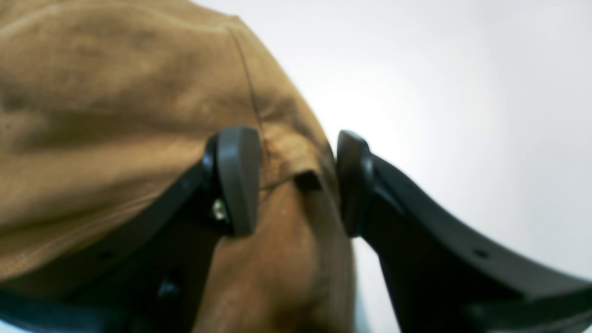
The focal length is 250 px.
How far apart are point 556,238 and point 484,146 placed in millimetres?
51

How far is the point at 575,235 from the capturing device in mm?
113

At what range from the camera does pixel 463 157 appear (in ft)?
0.377

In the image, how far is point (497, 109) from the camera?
0.394ft

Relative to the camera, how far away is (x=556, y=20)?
13.2cm

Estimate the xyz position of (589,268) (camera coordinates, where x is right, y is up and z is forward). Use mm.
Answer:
(132, -46, 111)

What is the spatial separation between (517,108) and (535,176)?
33 millimetres

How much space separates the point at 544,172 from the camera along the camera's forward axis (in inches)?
4.57

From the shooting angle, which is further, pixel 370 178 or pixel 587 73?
pixel 587 73

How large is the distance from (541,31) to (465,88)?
57 mm

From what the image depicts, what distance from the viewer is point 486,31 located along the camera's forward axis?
12.8 centimetres

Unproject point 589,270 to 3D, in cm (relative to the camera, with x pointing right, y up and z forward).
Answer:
(13.1, -4.6, 11.1)

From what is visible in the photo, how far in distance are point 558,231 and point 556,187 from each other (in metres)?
0.020

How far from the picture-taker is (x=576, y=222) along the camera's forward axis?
114mm

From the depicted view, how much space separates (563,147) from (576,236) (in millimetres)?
41

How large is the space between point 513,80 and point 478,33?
0.095 ft

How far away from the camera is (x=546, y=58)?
12.7 centimetres

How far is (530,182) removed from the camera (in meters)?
0.115

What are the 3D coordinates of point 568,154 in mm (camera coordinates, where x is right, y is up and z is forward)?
(129, 6, 119)

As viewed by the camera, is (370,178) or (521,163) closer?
(370,178)
